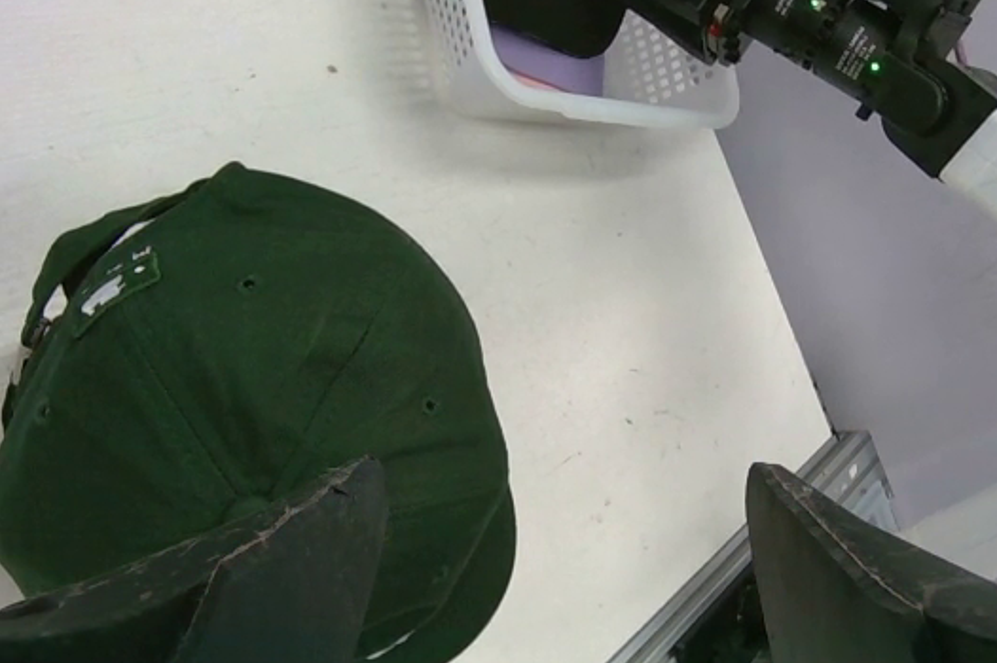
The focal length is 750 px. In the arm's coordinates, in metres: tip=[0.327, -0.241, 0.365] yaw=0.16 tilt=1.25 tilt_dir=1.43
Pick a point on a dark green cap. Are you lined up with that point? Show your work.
Dark green cap: pixel (247, 370)
Spot straight below the gripper: (165, 543)
Offset right in the picture ≈ -0.033 m, after correcting for the viewing angle (in raw pixels, the point is right of the landing spot)
Offset up in the picture ≈ 0.040 m
Picture right, in the arm's axes = (cos(yaw), sin(yaw)) = (cos(0.16), sin(0.16)) = (0.987, 0.159)
Picture up, in the arm's axes = (-sin(yaw), cos(yaw)) = (-0.159, 0.987)
Move = offset right × picture right + offset up × picture up = -0.033 × (0.987, 0.159) + 0.040 × (-0.159, 0.987) = (-0.039, 0.034) m
New position = tip + move = (0.327, -0.241) + (-0.039, 0.034) = (0.288, -0.207) m
Distance to move = √((-0.039)² + 0.034²) = 0.052 m
Lined up (within 0.02 m)? 0.052 ≥ 0.02, so no
